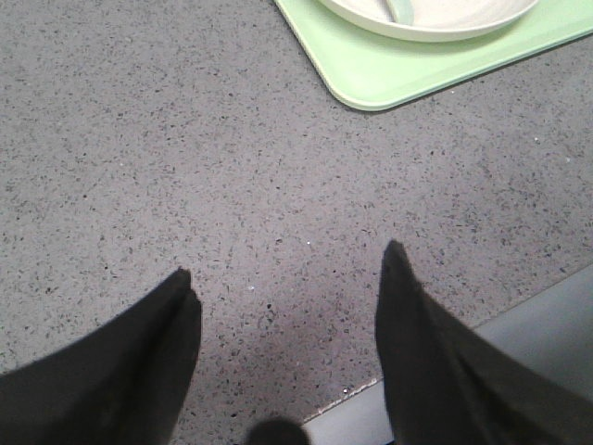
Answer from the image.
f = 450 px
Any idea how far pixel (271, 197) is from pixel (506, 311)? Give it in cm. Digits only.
16.1

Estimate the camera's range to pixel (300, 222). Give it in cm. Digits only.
29.7

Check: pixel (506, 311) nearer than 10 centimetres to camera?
No.

